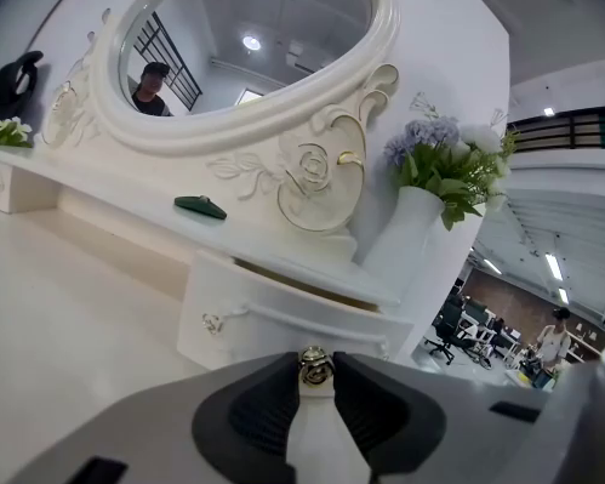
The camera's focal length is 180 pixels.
Query: Between the point at x=365, y=235 and the point at x=352, y=117, what's the distance, in centimeters? Roughly is fine.
Result: ~19 centimetres
Query: Say the depth of the point at x=294, y=95. Give it in centimeters. Roughly is fine.
Result: ~22 centimetres
Query: Does the photo show a small knob?
Result: yes
